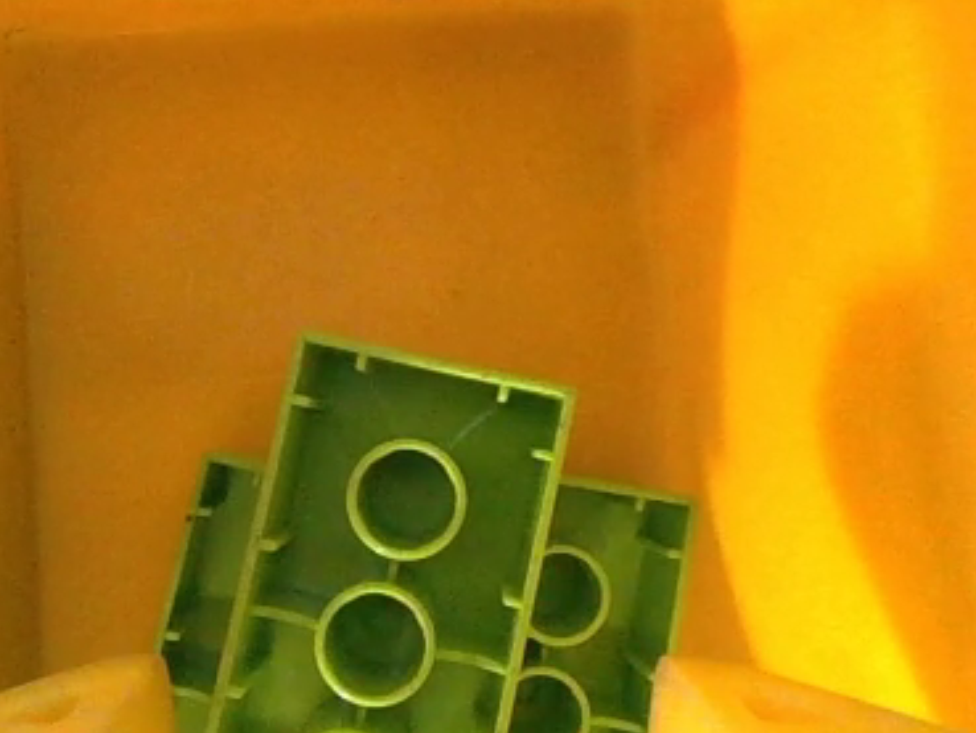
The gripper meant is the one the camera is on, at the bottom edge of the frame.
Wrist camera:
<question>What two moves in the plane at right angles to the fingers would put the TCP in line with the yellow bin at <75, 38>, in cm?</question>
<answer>left by 5.2 and up by 4.1</answer>
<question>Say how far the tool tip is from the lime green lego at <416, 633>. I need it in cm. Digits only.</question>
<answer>2.4</answer>
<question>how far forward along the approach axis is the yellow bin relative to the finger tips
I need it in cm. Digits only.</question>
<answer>9.6</answer>
